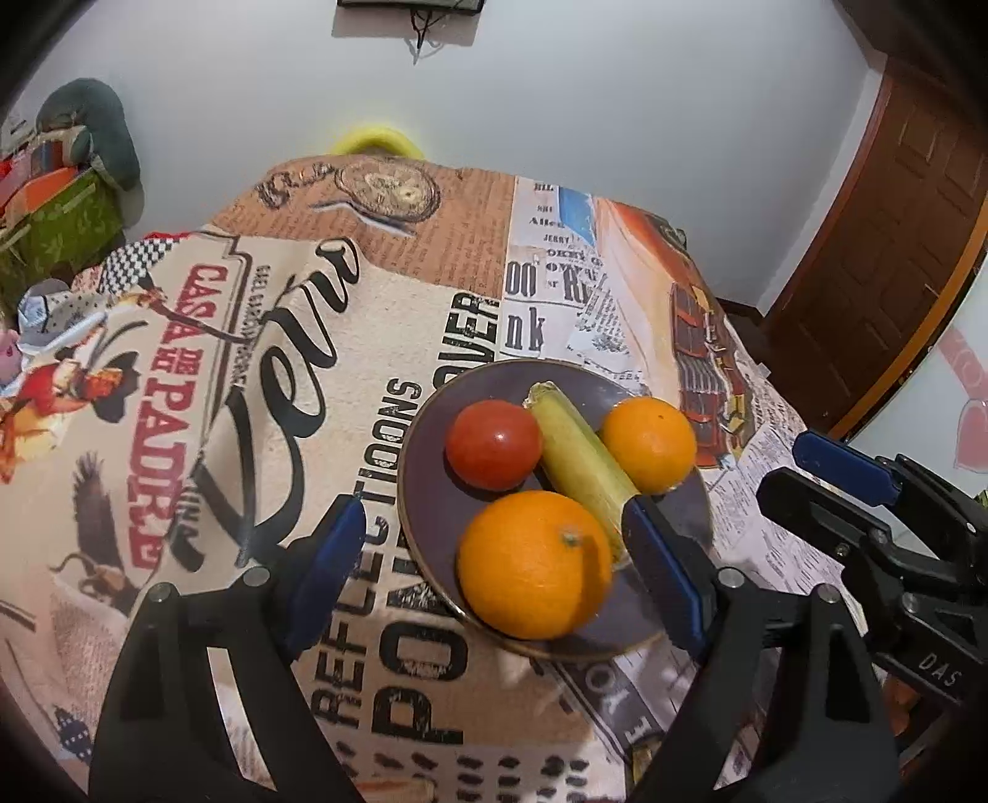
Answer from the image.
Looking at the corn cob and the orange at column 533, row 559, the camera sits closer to the orange.
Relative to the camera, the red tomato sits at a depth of 18.3 centimetres.
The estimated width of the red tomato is 4.7 centimetres.
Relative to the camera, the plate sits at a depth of 18.2 centimetres.
